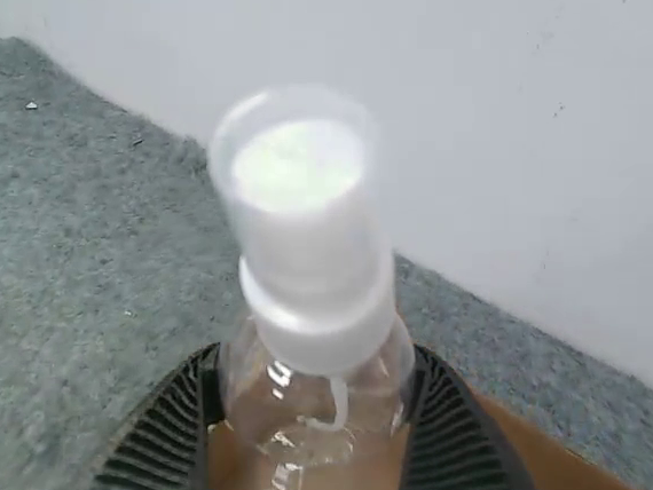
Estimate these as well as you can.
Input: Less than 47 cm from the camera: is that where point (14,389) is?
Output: yes
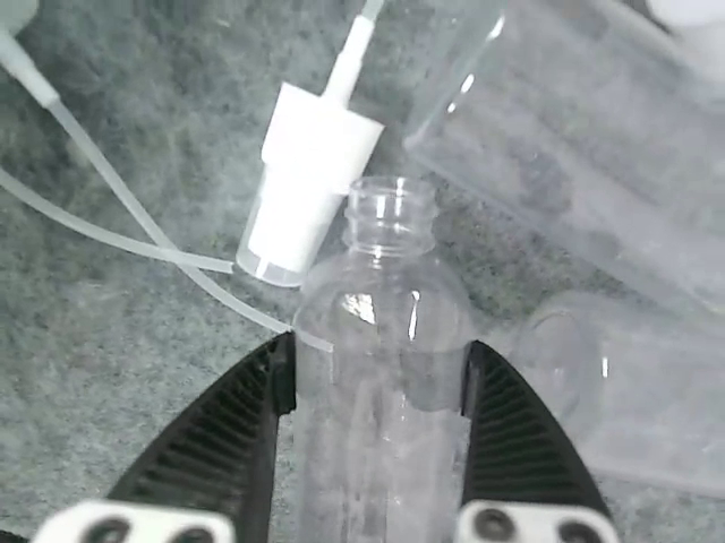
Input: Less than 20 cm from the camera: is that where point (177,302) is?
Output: yes
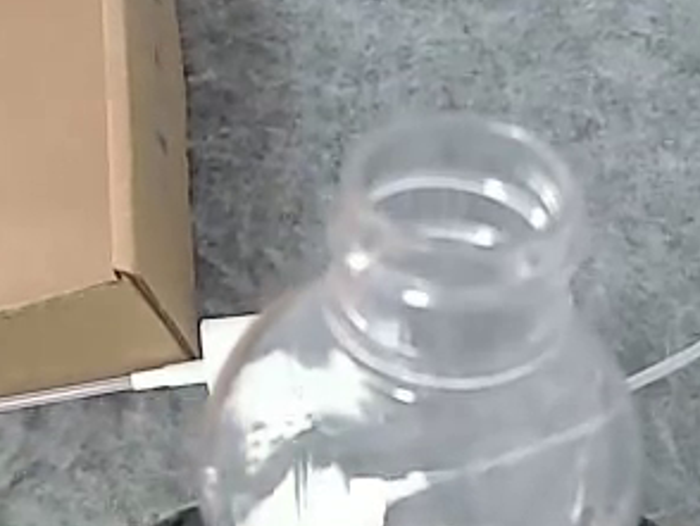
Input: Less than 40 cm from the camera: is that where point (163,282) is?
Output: yes
